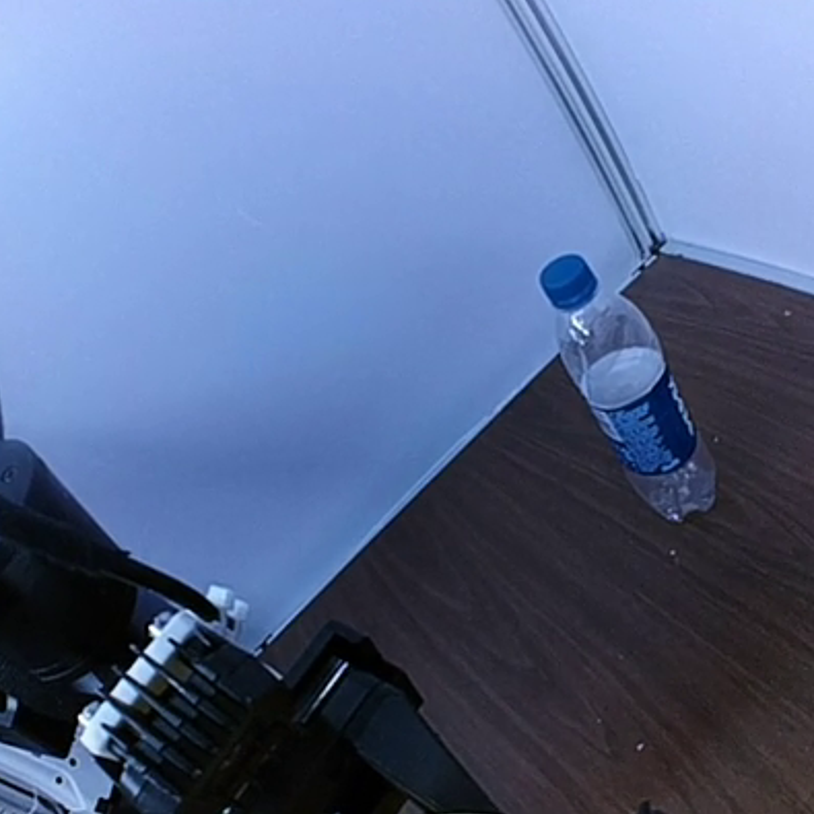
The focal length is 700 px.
Query: Confirm or deny: the blue-capped bottle seen at (613, 355) is wider than 3cm.
A) Yes
B) No
Result: A)
Query: Where along the depth axis is the blue-capped bottle seen at (613, 355), counting from the camera?
A) 27.5cm
B) 41.2cm
C) 61.9cm
D) 18.3cm
Result: B)
